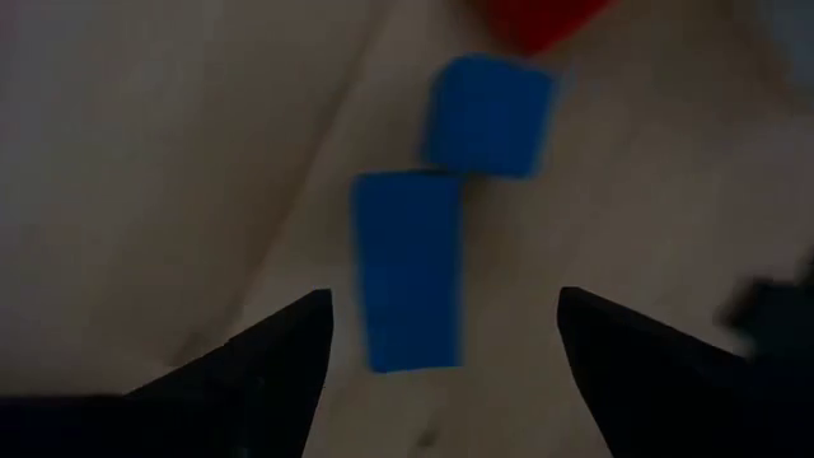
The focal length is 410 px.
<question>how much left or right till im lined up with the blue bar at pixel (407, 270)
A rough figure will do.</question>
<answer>1cm to the left</answer>
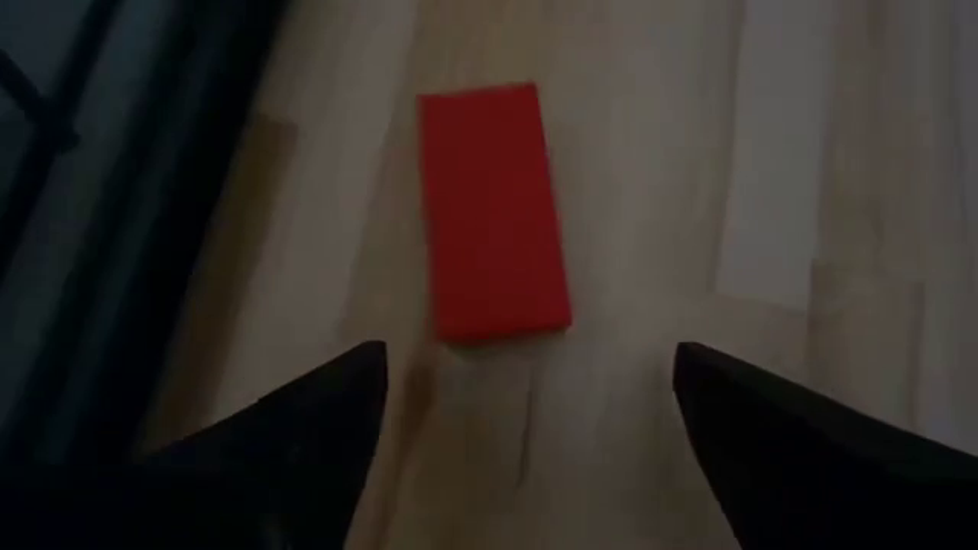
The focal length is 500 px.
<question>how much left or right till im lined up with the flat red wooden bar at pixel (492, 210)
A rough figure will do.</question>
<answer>1cm to the left</answer>
